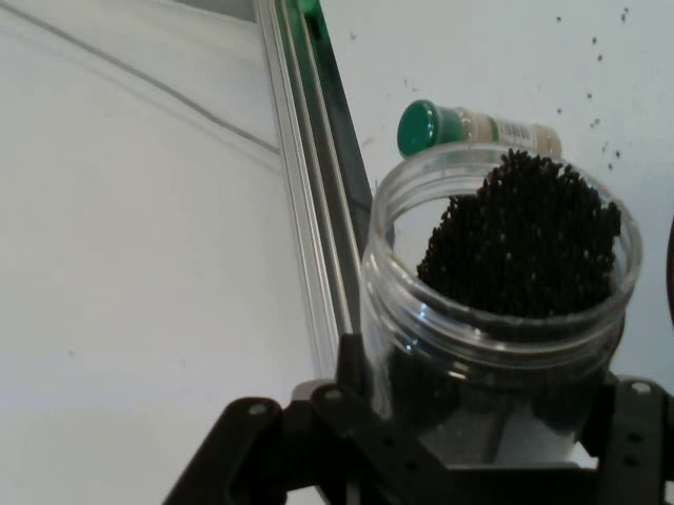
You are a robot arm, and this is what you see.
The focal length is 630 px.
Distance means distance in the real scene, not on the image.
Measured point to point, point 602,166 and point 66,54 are 69.7 centimetres apart.
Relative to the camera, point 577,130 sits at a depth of 40.3 centimetres.
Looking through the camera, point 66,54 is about 82.1 centimetres away.
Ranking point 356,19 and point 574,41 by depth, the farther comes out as point 356,19.
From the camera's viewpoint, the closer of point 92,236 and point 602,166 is point 602,166.
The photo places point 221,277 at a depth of 74.3 centimetres.
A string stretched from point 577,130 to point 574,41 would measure 5.9 centimetres.
